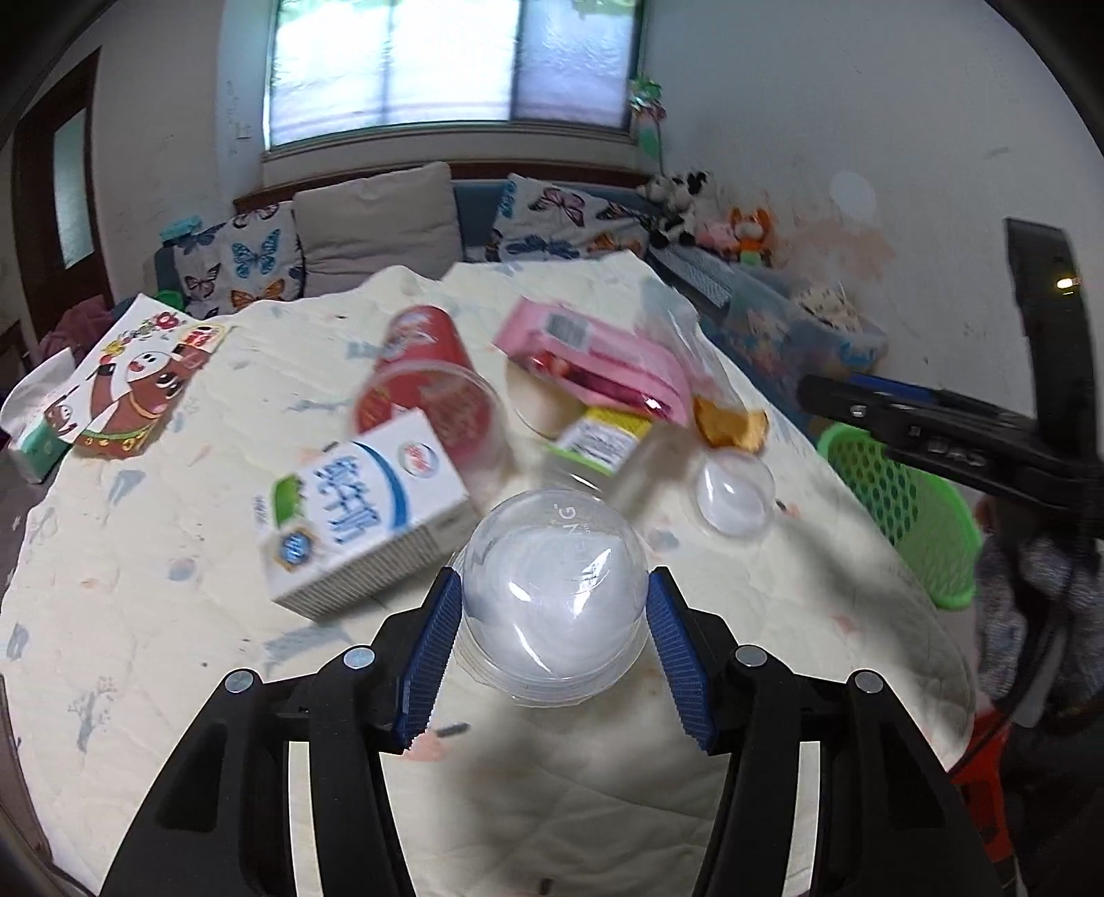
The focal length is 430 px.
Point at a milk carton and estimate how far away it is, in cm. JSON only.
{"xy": [381, 506], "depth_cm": 18.2}
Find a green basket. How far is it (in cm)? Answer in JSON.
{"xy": [914, 515], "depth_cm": 41.9}
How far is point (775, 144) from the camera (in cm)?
99.9
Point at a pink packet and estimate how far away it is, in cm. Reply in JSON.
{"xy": [607, 366], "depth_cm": 23.8}
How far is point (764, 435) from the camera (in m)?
0.301
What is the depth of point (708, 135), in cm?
128.9
